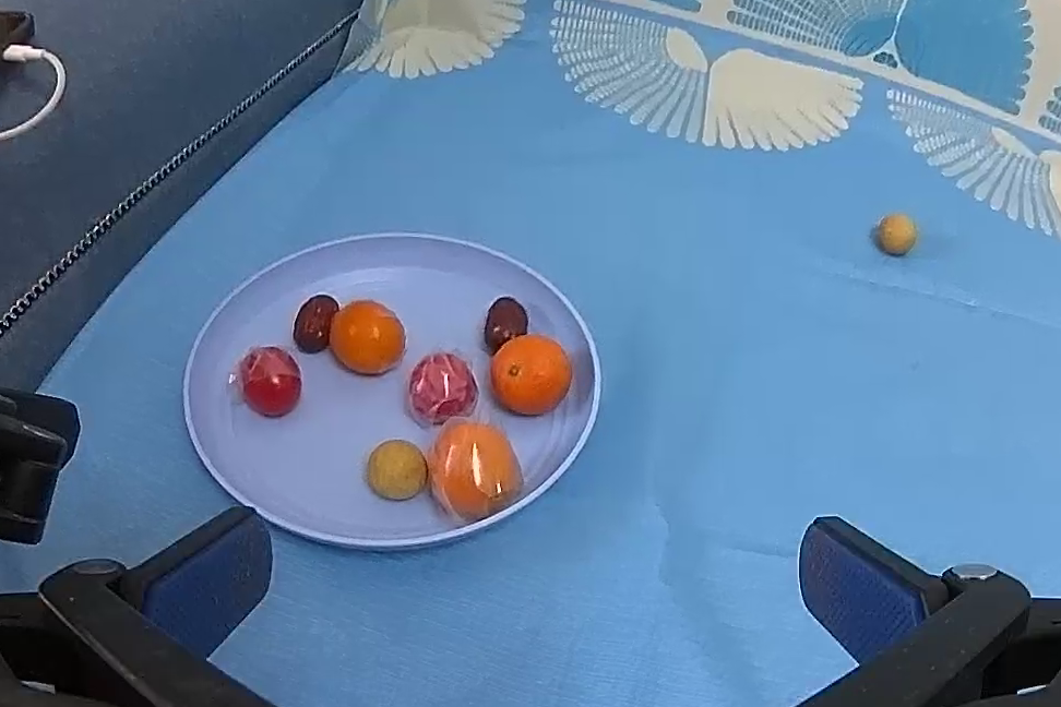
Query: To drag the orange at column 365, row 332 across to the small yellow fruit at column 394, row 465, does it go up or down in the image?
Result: Down
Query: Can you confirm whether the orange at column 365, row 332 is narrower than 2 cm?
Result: Nope
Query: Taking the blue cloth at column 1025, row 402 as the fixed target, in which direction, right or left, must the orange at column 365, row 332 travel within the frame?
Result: Right
